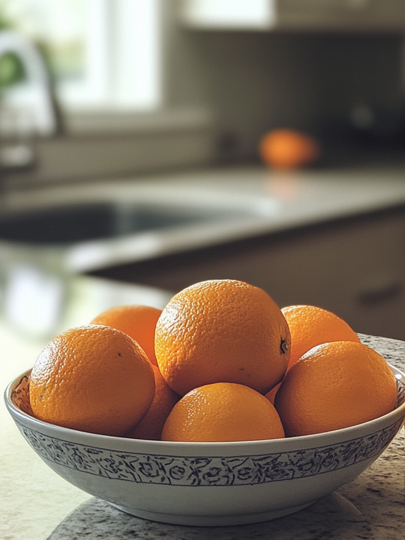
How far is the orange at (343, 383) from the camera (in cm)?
58.8
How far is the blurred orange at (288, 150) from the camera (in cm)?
338.5
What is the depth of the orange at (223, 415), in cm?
55.3
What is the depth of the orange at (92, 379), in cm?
57.1
